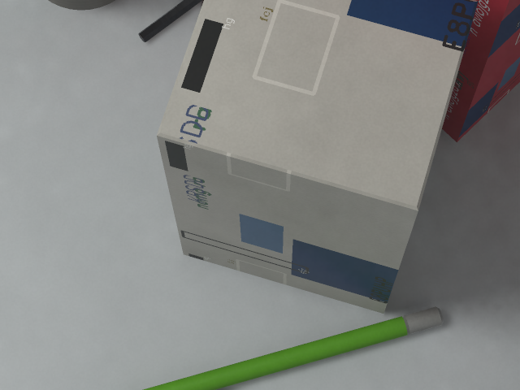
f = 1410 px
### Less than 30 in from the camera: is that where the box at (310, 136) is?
Yes

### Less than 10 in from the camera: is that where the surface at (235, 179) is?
No

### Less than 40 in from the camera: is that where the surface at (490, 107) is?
Yes

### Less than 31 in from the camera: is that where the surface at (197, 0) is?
Yes

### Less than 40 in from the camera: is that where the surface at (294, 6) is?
Yes

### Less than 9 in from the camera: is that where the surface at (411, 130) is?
No

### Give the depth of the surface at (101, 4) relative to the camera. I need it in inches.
It's about 22 in away.

